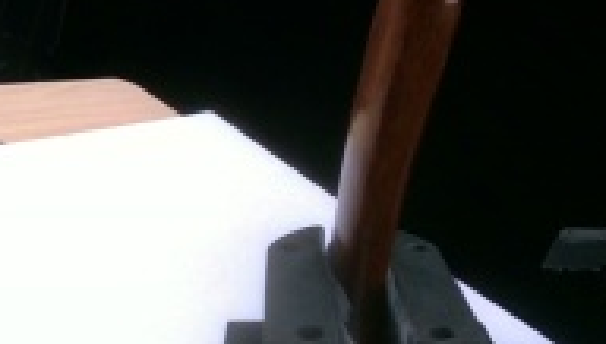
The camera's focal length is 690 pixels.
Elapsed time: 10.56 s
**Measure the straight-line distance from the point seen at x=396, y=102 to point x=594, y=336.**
approximately 1.27 m

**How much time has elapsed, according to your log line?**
10.56 s

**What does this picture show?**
A glossy reddish-brown wooden bar stands upright between the dark grey jaws of a gripper, with a bright white surface behind it and a dark background.

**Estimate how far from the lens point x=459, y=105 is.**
approximately 1.26 m

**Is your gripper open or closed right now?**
Closed around a brown bar

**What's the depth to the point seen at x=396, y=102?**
approximately 0.08 m

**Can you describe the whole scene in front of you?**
My dark grey gripper is at the bottom of the view, with a long, shiny reddish-brown piece that looks like wood between its jaws. Behind it is a bright white flat surface, with a light wood-coloured surface at the left. The rest of the background is almost black, apart from a small grey shape at the right edge.

